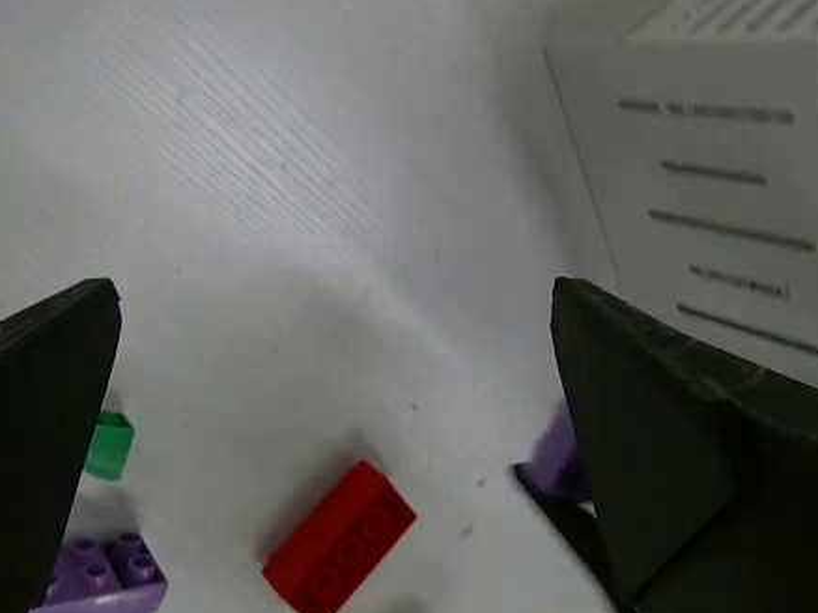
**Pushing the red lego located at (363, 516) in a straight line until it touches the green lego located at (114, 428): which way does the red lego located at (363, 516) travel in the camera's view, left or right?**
left

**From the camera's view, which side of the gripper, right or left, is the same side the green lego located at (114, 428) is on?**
left

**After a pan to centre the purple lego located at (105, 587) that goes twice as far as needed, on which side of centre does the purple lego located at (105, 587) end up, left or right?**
right

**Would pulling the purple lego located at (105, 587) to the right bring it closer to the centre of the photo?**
yes

